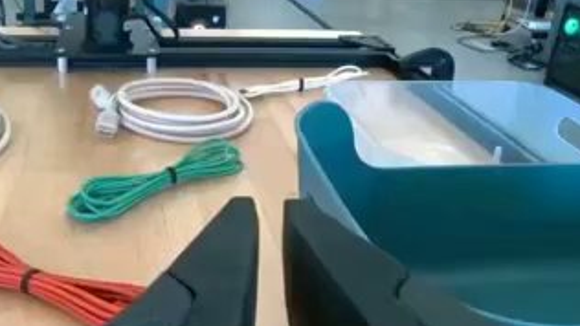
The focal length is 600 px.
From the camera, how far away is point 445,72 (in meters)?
0.756

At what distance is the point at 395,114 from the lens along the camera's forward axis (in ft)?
2.083

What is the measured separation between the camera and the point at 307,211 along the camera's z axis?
0.330ft

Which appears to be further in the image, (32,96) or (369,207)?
(32,96)

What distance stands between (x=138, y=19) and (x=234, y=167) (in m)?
0.319

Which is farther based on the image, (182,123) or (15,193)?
(182,123)

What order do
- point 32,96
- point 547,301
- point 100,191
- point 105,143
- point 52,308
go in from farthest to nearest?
point 32,96, point 105,143, point 100,191, point 547,301, point 52,308

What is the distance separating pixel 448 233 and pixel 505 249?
0.042m

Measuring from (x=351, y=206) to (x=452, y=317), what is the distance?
0.939 feet

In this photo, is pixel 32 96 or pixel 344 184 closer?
pixel 344 184

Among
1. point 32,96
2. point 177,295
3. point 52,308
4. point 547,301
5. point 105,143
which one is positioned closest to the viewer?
point 177,295

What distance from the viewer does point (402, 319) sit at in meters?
0.068

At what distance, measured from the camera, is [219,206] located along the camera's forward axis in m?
0.446

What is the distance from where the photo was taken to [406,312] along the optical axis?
2.72 inches

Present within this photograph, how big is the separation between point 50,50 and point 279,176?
1.209 ft

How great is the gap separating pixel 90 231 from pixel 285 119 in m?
0.262

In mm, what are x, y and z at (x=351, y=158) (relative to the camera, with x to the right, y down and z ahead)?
(33, -3, 343)

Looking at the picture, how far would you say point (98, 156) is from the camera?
49.4cm

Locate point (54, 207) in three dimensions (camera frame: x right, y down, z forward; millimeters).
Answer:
(-171, 33, 417)

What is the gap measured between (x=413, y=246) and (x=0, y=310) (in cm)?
24.2

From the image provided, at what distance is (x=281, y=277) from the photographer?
1.240ft

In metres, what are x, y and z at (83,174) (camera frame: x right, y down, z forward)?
(-0.165, 0.010, 0.463)

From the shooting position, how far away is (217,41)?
789 mm
